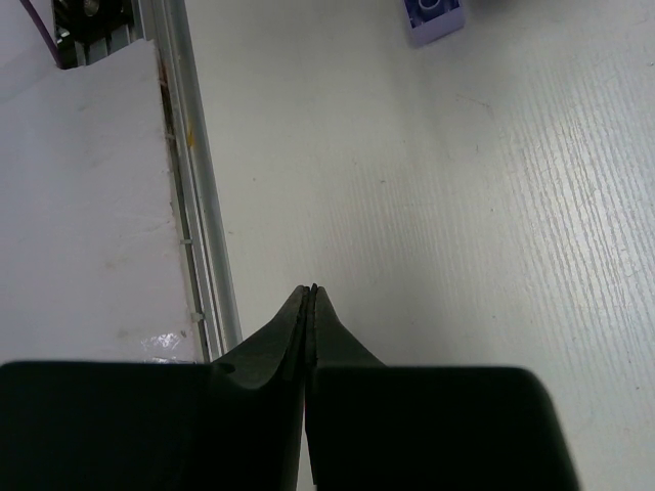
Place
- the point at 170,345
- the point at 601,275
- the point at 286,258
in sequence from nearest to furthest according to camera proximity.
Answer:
the point at 601,275
the point at 286,258
the point at 170,345

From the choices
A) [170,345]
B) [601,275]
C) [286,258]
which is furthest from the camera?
[170,345]

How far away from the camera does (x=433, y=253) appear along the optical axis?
25.7 centimetres

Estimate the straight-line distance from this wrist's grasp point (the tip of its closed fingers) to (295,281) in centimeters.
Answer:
14.7

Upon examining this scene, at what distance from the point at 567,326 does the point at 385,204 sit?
0.430 feet

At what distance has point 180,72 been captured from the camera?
34.6 centimetres

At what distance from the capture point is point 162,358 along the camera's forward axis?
13.30 inches

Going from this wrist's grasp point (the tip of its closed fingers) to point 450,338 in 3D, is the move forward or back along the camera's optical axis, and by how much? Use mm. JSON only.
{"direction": "forward", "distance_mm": 103}

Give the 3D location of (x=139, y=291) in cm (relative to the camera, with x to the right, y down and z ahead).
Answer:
(-16.4, 3.4, 34.8)

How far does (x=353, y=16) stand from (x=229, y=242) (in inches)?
7.46

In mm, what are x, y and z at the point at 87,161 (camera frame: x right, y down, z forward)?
(-231, -87, 381)

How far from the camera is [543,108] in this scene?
9.21 inches

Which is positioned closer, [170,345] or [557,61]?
[557,61]

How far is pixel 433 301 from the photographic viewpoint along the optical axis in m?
0.26

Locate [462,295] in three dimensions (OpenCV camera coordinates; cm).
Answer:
(8.4, 2.7, 25.0)

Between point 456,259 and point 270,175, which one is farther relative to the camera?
point 270,175

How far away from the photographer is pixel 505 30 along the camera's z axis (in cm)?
24.3

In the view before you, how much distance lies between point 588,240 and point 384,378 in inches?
9.41

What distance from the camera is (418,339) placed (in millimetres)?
260

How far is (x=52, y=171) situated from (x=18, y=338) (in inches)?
7.07

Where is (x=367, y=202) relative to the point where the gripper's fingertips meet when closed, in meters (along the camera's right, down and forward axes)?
(0.034, -0.050, 0.125)

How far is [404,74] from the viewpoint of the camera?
0.27m

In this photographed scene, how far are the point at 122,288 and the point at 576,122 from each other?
1.211ft

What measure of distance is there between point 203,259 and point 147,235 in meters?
0.06

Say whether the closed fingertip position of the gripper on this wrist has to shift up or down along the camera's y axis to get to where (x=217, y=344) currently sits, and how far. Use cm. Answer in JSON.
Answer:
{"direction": "down", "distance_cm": 5.8}

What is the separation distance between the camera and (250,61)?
1.029 ft
